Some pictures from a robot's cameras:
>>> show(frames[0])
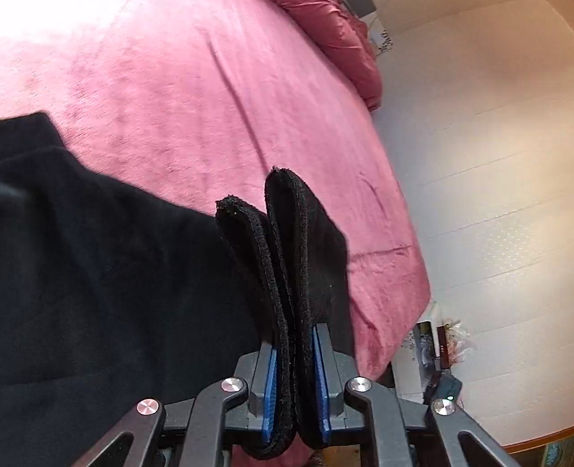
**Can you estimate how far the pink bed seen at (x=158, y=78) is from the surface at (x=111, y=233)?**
203 mm

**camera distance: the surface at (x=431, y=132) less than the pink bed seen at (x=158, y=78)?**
No

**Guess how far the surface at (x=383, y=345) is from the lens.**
540 mm

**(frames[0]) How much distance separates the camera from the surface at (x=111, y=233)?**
150 mm

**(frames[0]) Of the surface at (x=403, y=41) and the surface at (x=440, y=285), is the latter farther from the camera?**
No

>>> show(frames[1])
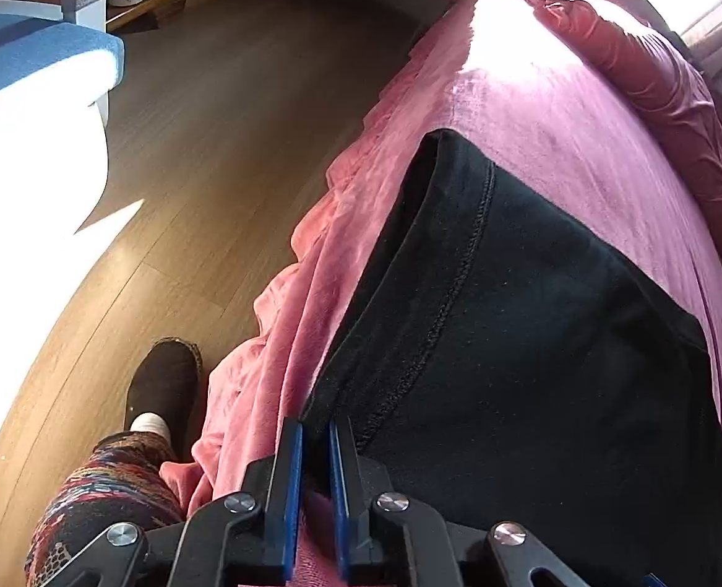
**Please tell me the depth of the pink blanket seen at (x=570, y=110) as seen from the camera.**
390 mm

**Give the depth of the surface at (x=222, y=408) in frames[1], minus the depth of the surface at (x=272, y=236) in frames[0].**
196 mm

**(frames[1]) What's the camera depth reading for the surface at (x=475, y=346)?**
154 mm

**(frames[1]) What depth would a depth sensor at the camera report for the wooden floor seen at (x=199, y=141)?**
678 mm

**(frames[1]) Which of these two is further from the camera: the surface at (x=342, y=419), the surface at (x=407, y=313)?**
The surface at (x=407, y=313)

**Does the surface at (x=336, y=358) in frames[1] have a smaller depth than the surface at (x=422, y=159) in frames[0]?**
Yes

